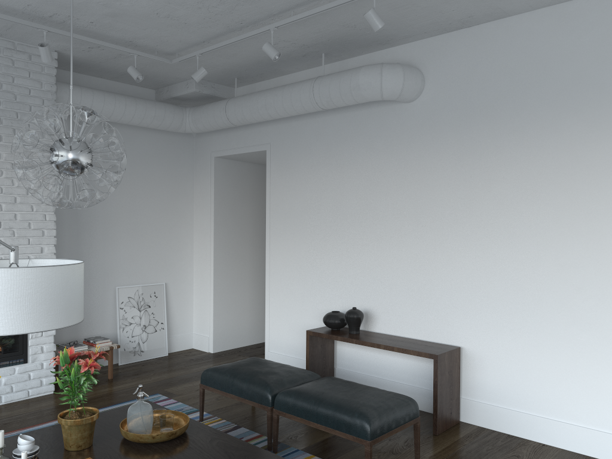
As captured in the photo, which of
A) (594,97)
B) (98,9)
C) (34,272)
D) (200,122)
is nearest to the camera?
(34,272)

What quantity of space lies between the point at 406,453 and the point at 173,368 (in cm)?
307

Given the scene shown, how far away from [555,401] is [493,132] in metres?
2.07

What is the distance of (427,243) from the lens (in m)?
4.57

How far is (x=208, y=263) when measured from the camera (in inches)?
262

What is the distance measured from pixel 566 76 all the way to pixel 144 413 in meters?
3.60

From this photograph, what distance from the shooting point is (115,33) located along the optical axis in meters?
4.51

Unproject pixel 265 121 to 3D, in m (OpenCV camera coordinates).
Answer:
(-0.45, -1.22, 5.95)

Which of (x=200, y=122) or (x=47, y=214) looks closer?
(x=47, y=214)

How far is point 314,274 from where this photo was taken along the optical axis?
546 cm

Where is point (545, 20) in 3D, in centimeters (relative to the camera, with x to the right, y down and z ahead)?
(177, -155, 391)

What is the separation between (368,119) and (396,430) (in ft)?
9.28

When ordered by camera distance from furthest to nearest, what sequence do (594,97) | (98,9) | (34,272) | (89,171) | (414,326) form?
(414,326) → (98,9) → (594,97) → (89,171) → (34,272)

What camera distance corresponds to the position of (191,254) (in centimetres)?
683

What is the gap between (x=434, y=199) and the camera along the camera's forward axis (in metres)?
4.53

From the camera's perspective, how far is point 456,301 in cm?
439

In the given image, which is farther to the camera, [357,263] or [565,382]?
[357,263]

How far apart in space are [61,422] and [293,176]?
349 centimetres

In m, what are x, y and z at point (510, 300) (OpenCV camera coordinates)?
(1.58, 0.55, 4.09)

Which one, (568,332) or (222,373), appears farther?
(222,373)

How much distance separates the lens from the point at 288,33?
4481mm

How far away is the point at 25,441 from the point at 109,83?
436 cm

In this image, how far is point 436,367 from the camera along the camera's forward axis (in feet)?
13.3
